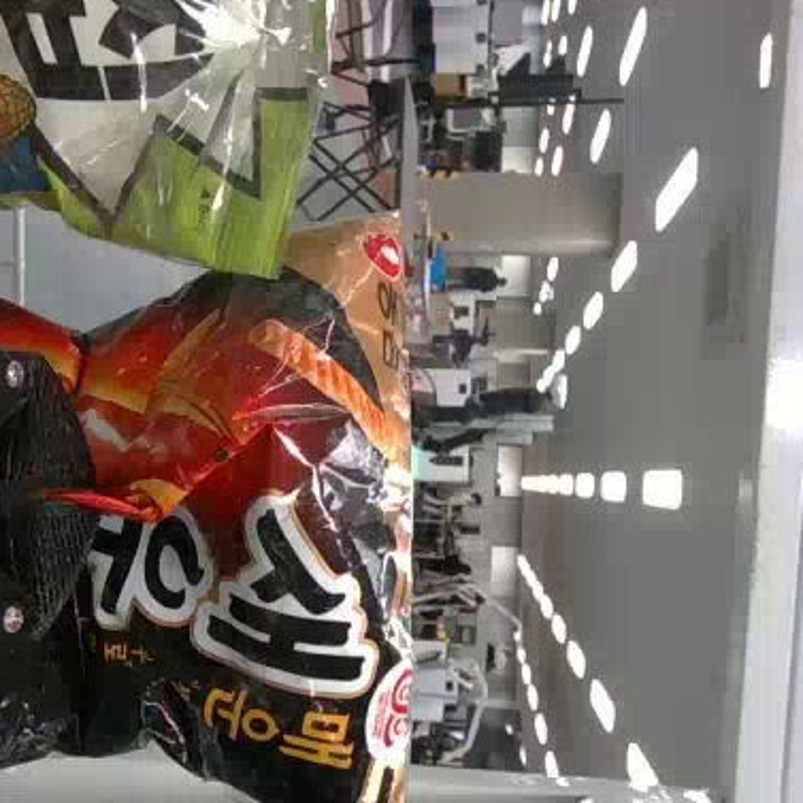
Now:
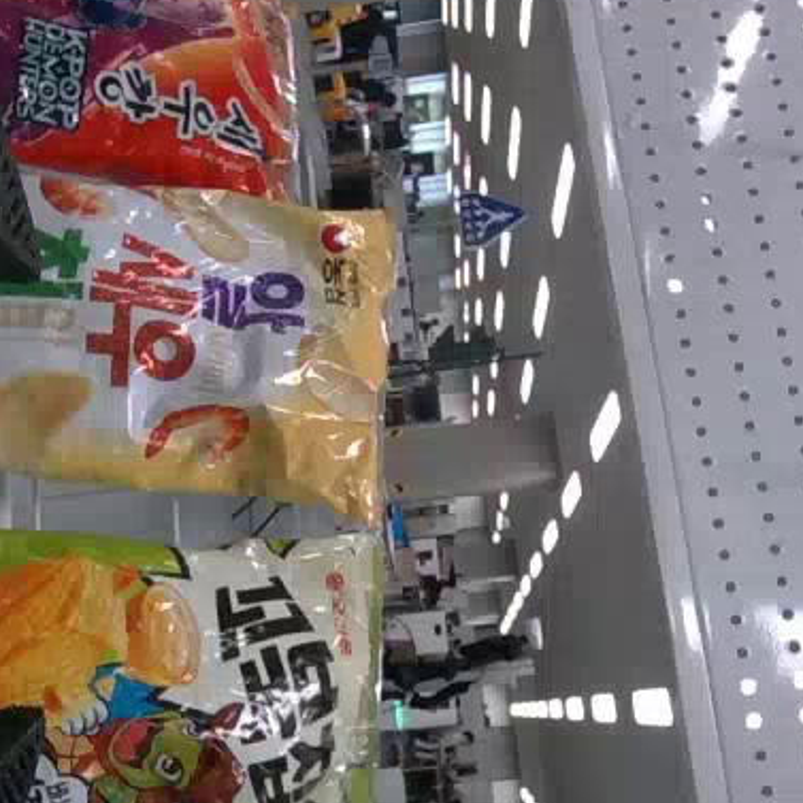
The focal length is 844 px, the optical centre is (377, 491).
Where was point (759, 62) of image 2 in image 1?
out of view
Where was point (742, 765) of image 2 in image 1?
out of view
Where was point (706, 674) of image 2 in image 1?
out of view
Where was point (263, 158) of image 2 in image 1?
out of view
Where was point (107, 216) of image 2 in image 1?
out of view
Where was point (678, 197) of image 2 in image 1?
out of view
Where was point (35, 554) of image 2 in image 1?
out of view
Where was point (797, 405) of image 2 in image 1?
out of view
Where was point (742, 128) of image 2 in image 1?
out of view
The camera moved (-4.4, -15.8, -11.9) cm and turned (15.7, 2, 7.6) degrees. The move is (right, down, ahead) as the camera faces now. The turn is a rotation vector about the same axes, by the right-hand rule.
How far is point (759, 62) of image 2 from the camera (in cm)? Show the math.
Match in image 1: out of view, so can't triangulate
Depth: about 47.6 cm
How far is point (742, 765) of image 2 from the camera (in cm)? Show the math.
Match in image 1: out of view, so can't triangulate
Depth: about 39.5 cm
